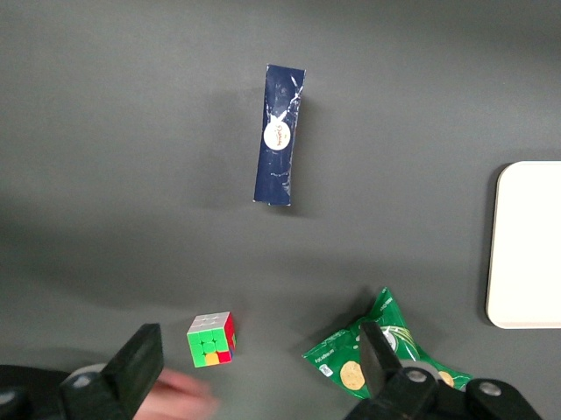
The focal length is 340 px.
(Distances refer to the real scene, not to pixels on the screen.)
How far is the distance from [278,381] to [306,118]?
1.375ft

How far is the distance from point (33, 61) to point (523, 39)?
67.4cm

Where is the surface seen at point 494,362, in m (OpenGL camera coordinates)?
(0.352, -0.247, -0.561)

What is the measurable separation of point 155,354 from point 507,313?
0.592m

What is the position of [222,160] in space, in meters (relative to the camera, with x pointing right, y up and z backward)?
(-0.087, 0.078, -0.488)

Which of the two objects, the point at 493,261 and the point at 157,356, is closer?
the point at 157,356

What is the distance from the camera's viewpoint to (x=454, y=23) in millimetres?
466

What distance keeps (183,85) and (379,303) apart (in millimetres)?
414

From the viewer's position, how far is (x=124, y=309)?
0.525 metres

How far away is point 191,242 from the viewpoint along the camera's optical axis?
51.0 cm

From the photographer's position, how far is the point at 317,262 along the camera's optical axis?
0.523 meters

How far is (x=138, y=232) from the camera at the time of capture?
50.5 centimetres

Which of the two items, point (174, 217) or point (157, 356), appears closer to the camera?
point (157, 356)

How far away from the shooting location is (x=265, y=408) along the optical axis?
0.564 meters

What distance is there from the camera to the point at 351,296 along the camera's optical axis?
532mm

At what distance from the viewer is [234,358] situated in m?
0.545
